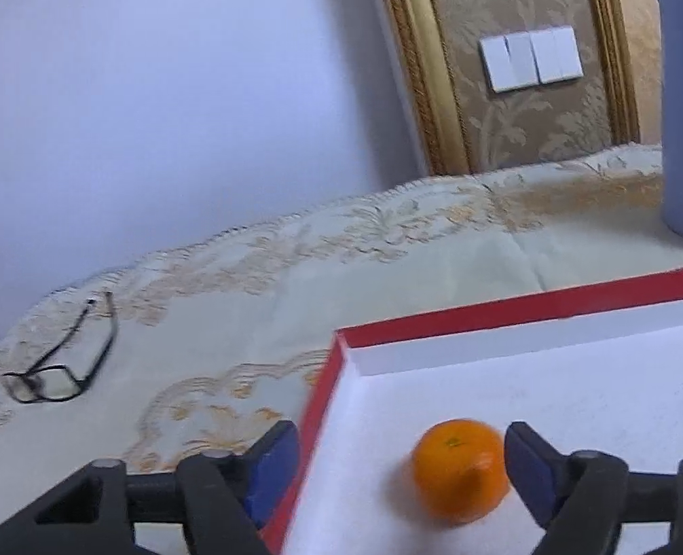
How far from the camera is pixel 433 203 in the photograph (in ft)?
1.711

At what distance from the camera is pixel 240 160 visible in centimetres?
87.9

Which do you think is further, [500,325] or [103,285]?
[103,285]

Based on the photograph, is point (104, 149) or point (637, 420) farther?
point (104, 149)

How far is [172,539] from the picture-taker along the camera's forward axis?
221mm

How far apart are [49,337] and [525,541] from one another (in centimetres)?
56.9

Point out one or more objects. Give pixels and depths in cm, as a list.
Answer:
- red box [620, 289]: 24.6 cm
- orange [457, 470]: 17.8 cm

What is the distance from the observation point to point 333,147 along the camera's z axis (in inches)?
34.63

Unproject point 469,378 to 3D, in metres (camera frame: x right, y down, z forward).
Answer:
(0.070, 0.055, 0.267)

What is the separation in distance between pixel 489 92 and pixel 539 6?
18.0 centimetres

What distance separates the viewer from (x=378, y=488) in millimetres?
223

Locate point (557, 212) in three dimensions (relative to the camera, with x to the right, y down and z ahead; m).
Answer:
(0.192, -0.061, 0.423)

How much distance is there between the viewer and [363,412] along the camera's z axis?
27.4cm

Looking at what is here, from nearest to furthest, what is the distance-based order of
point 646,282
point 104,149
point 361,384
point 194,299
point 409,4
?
1. point 646,282
2. point 361,384
3. point 194,299
4. point 409,4
5. point 104,149

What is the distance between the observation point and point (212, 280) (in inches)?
20.41

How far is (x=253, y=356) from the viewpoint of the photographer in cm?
36.2

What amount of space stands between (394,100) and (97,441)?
2.384 ft

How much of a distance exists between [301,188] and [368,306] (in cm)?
57.0
